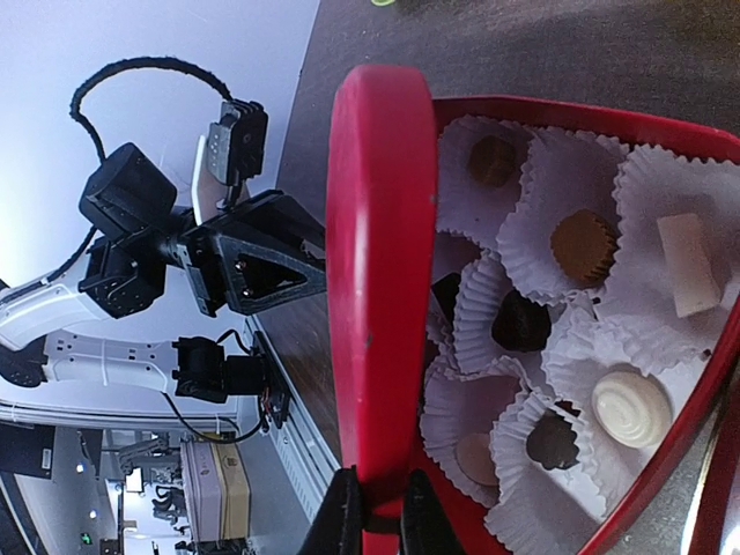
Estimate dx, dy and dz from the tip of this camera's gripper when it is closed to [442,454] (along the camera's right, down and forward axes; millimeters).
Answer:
(38, 53, 123)

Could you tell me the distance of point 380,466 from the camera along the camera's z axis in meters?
0.076

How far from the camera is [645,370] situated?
0.116 metres

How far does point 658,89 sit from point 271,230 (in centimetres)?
25.5

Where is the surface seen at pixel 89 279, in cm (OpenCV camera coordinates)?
(-26.4, 0.4, 29.6)

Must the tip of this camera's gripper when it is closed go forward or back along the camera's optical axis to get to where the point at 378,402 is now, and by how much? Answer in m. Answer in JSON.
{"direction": "back", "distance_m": 0.022}

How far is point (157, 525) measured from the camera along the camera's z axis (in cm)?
286.0

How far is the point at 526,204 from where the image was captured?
17.3 cm

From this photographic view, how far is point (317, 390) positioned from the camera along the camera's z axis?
42.0 centimetres

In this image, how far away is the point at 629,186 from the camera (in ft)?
0.406

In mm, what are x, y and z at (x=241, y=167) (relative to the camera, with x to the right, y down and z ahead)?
(-89, -71, 242)

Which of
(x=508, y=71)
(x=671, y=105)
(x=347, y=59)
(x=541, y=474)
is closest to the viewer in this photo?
(x=671, y=105)

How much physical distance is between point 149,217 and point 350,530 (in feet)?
0.921

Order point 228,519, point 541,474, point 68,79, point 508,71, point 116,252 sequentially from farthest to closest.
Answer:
point 228,519
point 68,79
point 116,252
point 508,71
point 541,474

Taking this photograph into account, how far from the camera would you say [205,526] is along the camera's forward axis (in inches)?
25.93

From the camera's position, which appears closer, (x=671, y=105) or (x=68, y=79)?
(x=671, y=105)

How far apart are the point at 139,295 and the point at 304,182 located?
27.3 centimetres

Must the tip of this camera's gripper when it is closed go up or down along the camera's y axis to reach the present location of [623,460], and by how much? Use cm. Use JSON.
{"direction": "down", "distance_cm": 2.1}

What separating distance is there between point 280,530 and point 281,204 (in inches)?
20.65

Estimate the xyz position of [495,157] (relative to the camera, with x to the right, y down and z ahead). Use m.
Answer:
(0.063, -0.062, 0.195)

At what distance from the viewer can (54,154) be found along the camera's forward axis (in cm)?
49.4

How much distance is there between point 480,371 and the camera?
20.3 cm

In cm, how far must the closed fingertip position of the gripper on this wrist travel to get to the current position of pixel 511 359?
11.7

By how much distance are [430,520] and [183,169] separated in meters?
0.694

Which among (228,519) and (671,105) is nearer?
(671,105)

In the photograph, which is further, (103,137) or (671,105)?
(103,137)

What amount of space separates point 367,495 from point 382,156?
0.234 ft
